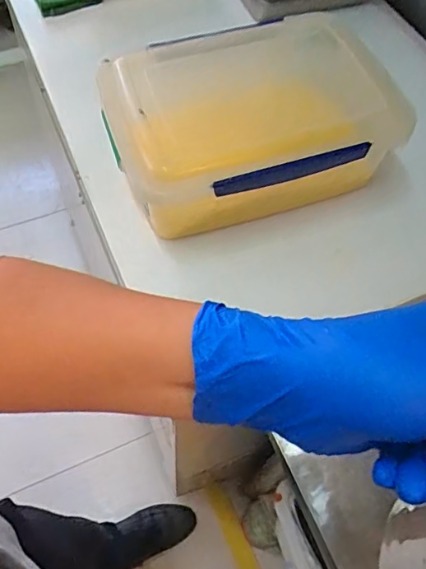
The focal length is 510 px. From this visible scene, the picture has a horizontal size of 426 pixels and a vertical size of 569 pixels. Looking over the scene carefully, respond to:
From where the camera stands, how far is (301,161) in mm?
586

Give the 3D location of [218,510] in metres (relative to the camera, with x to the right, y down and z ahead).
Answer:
(0.013, 0.561, 1.306)

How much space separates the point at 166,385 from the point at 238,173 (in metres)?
0.369

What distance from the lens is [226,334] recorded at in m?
0.235

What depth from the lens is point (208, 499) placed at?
1316mm

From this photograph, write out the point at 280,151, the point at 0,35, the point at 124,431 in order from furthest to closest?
the point at 0,35, the point at 124,431, the point at 280,151

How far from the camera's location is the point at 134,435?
141.8 centimetres

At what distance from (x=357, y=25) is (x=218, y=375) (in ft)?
2.828

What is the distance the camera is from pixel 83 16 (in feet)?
3.067

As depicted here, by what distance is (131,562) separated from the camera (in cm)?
116.3

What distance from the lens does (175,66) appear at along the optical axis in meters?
0.657

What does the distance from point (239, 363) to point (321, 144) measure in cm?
42.6

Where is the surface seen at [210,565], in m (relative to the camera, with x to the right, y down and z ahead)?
(-0.006, 0.683, 1.284)

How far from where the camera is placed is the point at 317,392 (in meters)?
0.219

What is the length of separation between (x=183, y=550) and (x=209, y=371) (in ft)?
4.045

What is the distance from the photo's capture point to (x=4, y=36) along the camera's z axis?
2244mm

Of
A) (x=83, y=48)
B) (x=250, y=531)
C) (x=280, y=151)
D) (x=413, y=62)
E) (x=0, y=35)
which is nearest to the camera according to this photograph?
(x=280, y=151)

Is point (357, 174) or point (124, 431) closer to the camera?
point (357, 174)

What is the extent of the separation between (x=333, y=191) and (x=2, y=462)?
43.78 inches

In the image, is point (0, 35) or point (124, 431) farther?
point (0, 35)

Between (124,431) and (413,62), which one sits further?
(124,431)

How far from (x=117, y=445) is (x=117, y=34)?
102.0cm

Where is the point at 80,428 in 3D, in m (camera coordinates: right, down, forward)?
(-0.359, 0.387, 1.394)
